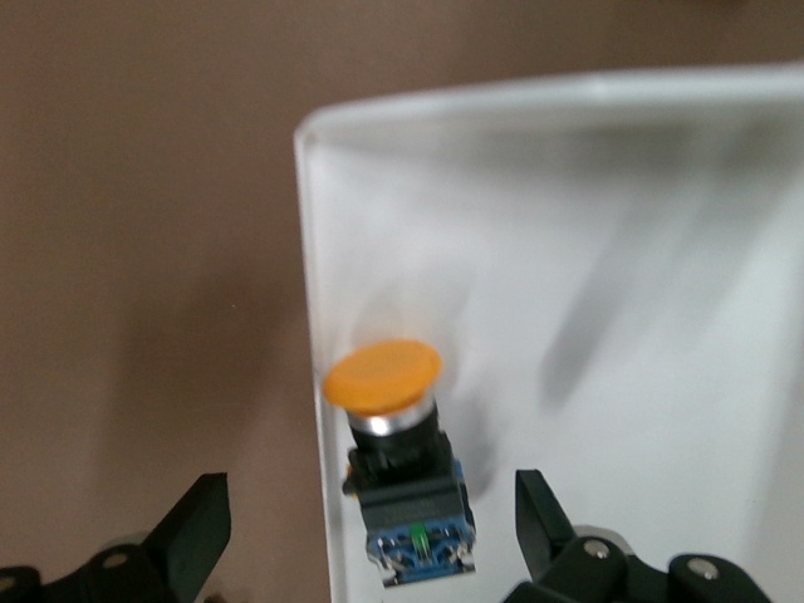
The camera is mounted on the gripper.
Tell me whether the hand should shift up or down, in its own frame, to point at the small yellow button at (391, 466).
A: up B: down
B

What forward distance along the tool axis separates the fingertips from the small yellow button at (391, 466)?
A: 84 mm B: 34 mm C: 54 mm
A

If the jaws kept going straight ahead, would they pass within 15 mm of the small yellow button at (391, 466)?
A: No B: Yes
A

